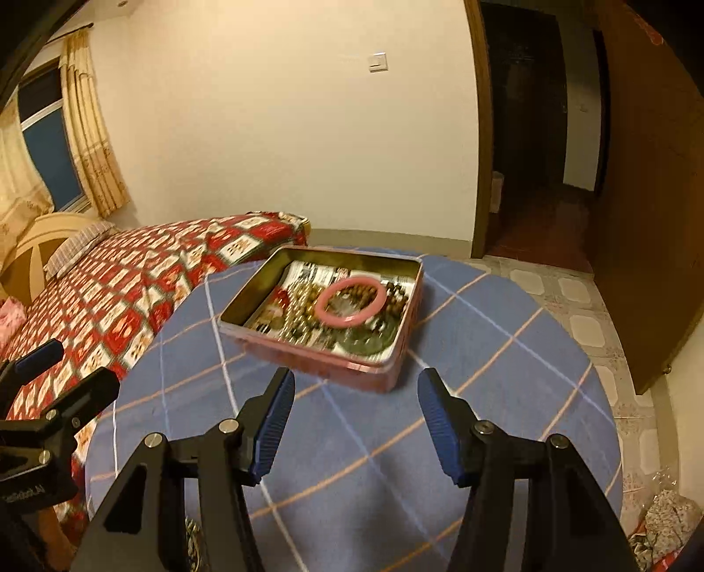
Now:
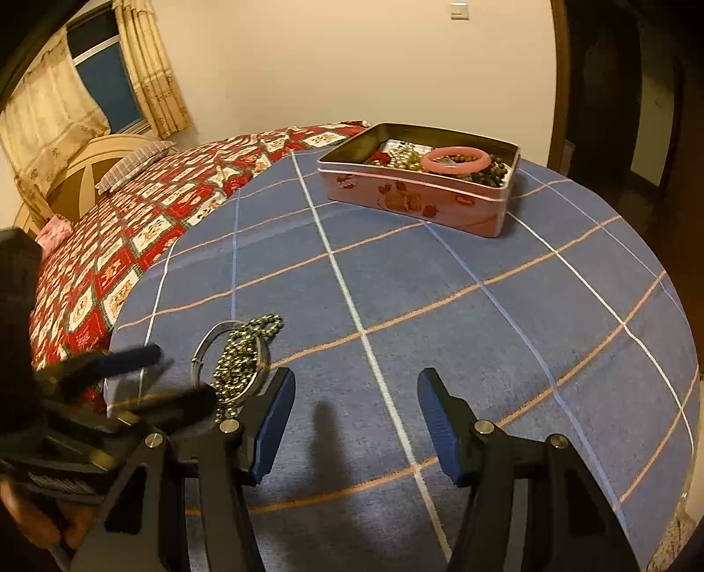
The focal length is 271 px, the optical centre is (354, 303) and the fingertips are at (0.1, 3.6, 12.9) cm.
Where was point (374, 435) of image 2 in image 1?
out of view
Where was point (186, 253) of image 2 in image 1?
[127, 410]
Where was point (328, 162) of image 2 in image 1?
[226, 323]
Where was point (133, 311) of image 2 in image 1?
[97, 463]
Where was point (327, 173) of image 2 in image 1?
[227, 335]
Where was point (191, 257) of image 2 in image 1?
[131, 416]
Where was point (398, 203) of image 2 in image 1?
[295, 364]
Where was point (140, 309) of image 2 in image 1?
[103, 463]
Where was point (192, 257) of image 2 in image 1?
[132, 415]
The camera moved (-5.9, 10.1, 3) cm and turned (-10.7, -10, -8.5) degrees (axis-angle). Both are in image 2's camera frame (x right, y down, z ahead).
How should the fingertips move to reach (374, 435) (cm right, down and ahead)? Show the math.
Match in image 1: out of view, so can't triangulate
Depth by eye ≈ 12.8 cm
Right of the camera ≈ 1.0 cm
Down from the camera ≈ 6.9 cm
From the fingertips = (right, down, depth) - fingertips = (1.0, 6.9, 12.8) - (0.1, 3.6, 12.9) = (0.9, 3.3, -0.1) cm
Between the fingers? no
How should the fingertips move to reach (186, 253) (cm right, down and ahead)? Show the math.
Match in image 1: (127, 410)
Lens distortion: too large to triangulate
Depth by eye ≈ 26.6 cm
Right of the camera ≈ -19.4 cm
Down from the camera ≈ -5.7 cm
From the fingertips = (right, down, depth) - fingertips = (-19.4, -5.7, 26.6) - (0.1, 3.6, 12.9) = (-19.5, -9.3, 13.7) cm
Between the fingers? no
